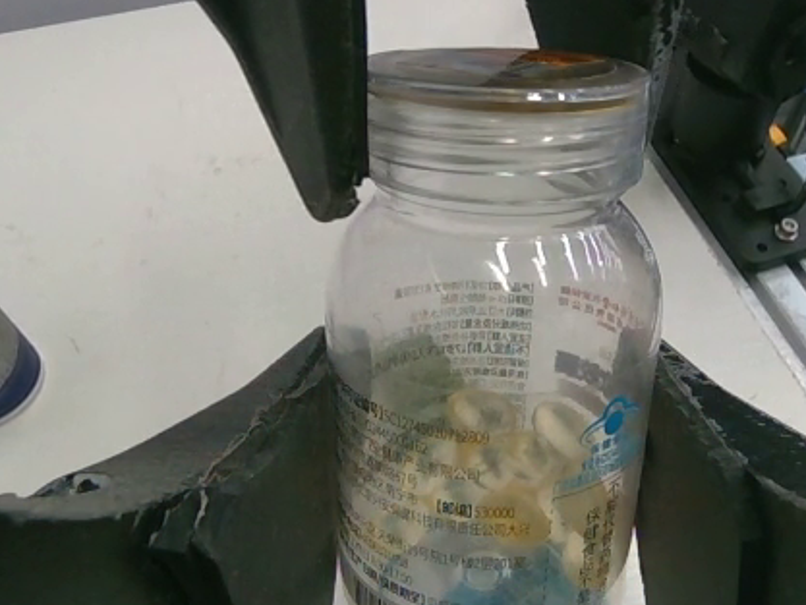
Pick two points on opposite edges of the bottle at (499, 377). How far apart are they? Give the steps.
True size: about 4.5 cm
Edge pixels: (337, 377), (652, 377)
Size in the image = 652 - 337 = 315 px
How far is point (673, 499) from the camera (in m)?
0.106
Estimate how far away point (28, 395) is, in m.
0.361
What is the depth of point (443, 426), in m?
0.099
